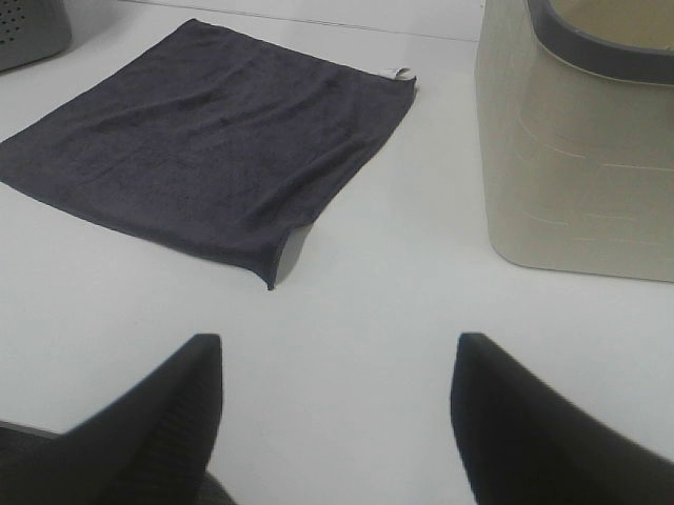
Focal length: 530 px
- Which way, and how far, should the hand shift sideways to be centered on the beige bin at 579,157? Use centimetres. No need to be exact. Write numbers in words.
- Sixteen centimetres right.
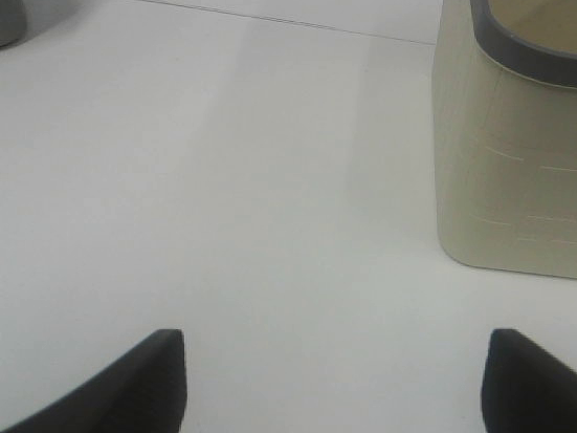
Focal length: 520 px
- Which way, and how far, should the hand shift sideways to be centered on the bin at 545,175? Use centimetres. No need to be exact. Write numbers in words.
- Fourteen centimetres right.
